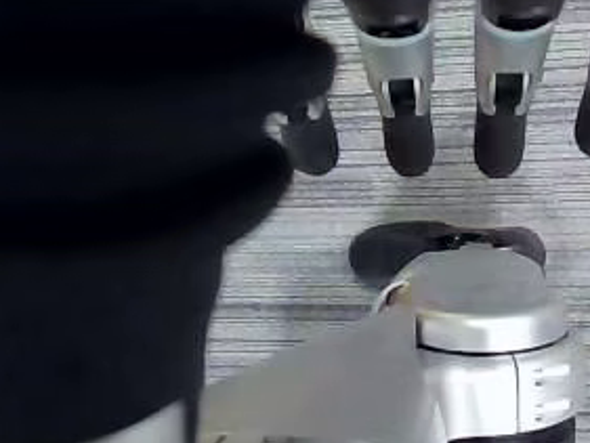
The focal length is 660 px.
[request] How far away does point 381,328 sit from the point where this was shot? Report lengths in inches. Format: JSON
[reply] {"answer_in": 12.3}
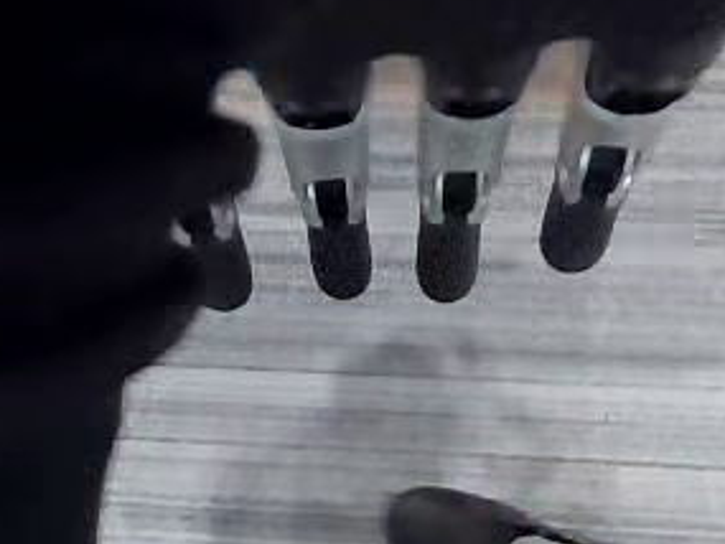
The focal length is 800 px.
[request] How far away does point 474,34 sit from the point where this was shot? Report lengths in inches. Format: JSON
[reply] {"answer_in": 3.7}
